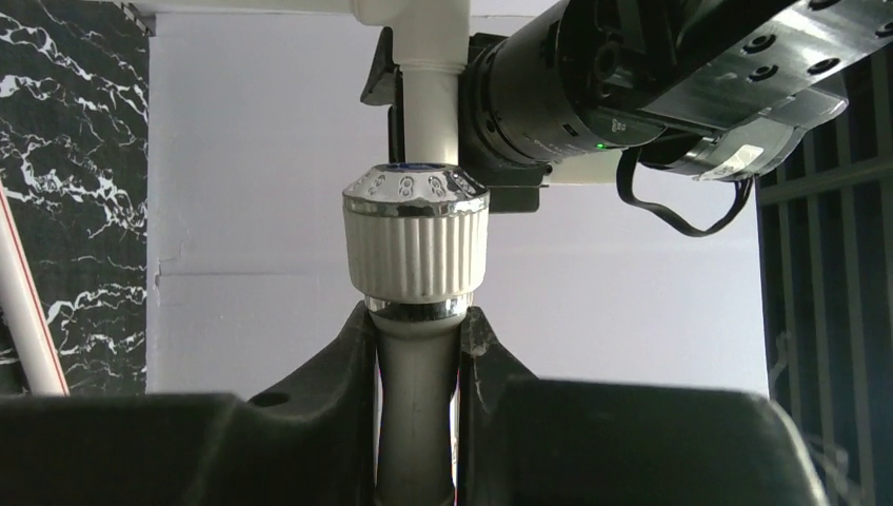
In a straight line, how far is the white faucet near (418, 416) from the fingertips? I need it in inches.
1.6

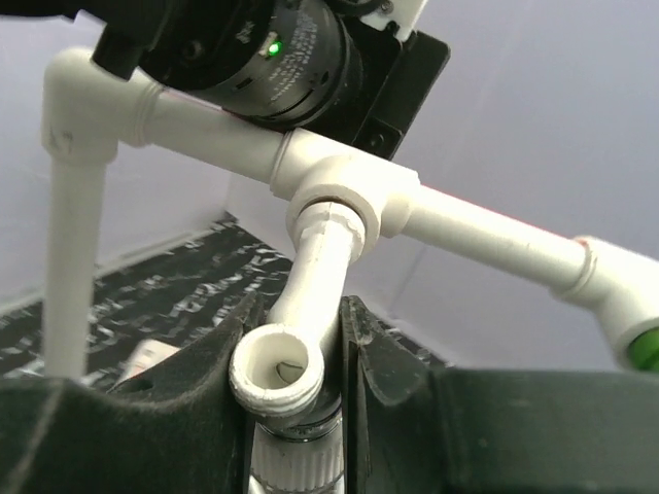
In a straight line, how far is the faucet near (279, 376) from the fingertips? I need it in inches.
1.5

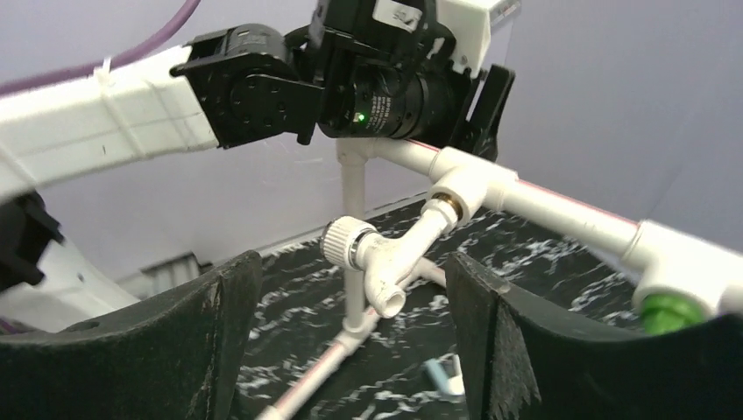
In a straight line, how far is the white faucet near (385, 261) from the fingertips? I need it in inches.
3.7

